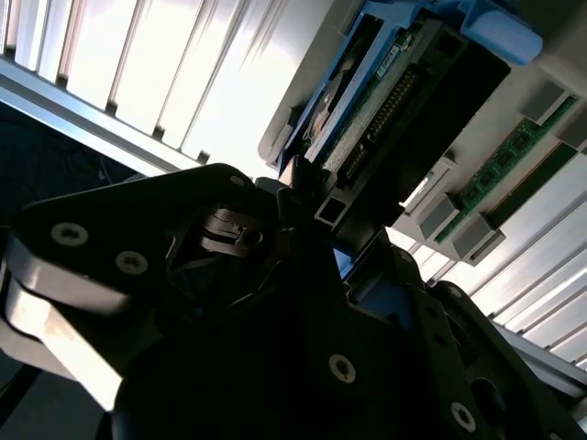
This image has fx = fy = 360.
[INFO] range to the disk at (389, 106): 11.0 centimetres.
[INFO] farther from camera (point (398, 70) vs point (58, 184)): Point (58, 184).
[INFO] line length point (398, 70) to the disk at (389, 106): 1.1 centimetres.
